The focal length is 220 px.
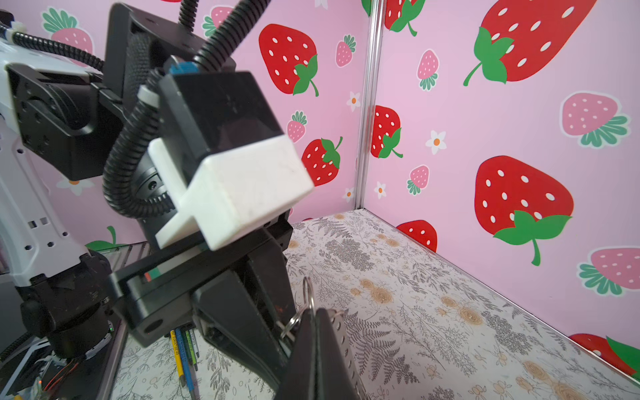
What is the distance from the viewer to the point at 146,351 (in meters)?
0.367

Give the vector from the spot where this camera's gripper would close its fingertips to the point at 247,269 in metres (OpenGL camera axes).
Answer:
(-0.039, 0.010, -0.035)

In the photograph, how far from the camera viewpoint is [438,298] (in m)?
0.489

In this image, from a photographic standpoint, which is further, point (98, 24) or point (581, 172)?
point (98, 24)

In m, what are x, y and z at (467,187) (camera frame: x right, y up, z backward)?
(0.386, 0.016, -0.571)

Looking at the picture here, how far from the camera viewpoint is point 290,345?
11.3 cm

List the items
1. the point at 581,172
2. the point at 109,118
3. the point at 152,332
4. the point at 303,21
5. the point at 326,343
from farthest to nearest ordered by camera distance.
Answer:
the point at 303,21 > the point at 581,172 > the point at 109,118 > the point at 152,332 > the point at 326,343

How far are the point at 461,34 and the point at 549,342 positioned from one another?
62.9 centimetres

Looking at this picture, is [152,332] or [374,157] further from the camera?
[374,157]

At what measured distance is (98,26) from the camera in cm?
48.1

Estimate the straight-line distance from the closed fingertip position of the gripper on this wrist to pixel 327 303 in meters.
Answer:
0.408

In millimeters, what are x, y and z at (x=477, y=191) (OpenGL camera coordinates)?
(397, 6, -553)

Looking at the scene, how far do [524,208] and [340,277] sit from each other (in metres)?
0.420

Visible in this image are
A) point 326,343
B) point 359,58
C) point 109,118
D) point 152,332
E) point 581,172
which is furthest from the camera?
point 359,58

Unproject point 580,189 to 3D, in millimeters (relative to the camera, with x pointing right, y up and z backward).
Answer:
(473, 7, -400)

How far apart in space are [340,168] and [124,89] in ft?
2.478

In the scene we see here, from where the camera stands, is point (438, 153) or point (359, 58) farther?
point (359, 58)

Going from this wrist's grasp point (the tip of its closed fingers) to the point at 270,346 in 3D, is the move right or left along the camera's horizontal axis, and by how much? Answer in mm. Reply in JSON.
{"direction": "left", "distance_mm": 22}

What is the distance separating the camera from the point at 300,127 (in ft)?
2.451

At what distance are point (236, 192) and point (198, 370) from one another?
0.413 metres

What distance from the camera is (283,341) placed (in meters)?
0.115

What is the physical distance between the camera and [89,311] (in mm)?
347

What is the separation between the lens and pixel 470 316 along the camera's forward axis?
44.8 cm

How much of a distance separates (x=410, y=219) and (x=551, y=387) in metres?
0.448

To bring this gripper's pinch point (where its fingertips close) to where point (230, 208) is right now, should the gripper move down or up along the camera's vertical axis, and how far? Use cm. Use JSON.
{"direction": "up", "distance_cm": 4.7}

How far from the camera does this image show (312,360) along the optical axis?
0.067 m

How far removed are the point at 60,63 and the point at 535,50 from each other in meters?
0.698
